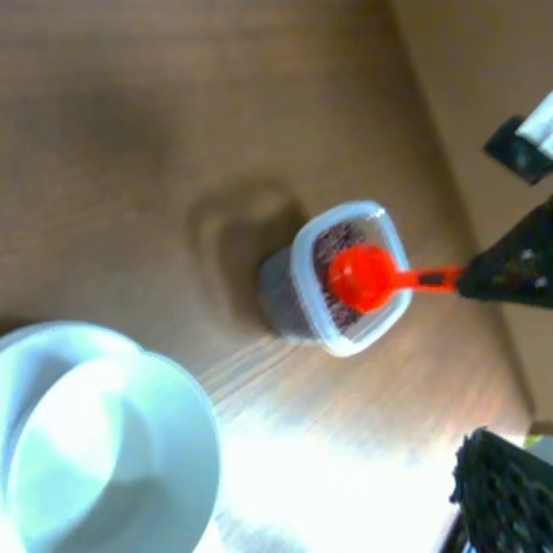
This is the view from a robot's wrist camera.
The bowl @ (x=114, y=473), relative to the gripper: left side or right side?
(a) right
(b) left
b
Where does the container @ (x=295, y=297) sit laterally compared with the fingertips?
(a) 2.0in left
(b) 2.0in right
b
In the direction the gripper is pointing, how far off is the container @ (x=295, y=297)?
(a) 21.8in
(b) 6.2in
(c) 11.7in
c
